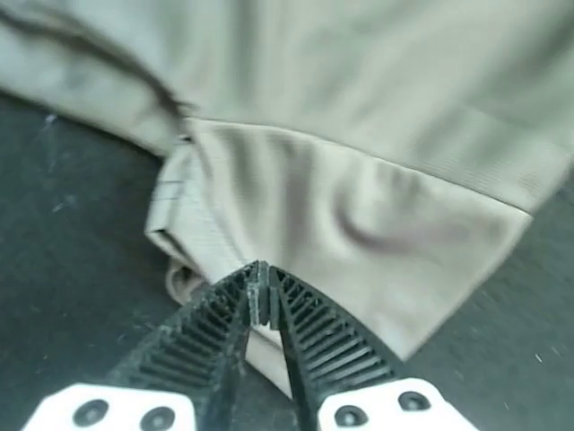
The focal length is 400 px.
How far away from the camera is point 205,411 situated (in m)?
0.08

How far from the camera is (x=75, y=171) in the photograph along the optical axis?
0.525 feet

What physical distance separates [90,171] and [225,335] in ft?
0.33

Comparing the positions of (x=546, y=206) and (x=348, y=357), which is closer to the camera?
(x=348, y=357)

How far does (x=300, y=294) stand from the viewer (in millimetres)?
116

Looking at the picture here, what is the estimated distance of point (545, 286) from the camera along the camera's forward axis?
0.18m

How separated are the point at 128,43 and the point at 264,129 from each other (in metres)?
0.06

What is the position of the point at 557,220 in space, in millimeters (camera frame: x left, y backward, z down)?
(-114, -177, 2)

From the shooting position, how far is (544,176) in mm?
169

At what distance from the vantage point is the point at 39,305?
164 mm

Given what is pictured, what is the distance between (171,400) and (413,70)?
0.486ft

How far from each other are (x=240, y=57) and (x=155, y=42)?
0.106 ft

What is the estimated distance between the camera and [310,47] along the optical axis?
0.16m

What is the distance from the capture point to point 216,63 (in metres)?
0.16

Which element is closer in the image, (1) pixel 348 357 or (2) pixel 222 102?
(1) pixel 348 357

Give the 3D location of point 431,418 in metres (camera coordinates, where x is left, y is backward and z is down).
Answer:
(-0.024, -0.073, 0.036)

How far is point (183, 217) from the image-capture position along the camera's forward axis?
14.3 centimetres

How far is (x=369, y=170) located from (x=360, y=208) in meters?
0.02

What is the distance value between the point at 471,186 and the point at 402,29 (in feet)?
0.23

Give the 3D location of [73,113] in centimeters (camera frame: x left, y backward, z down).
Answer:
(8.6, -15.7, -4.0)
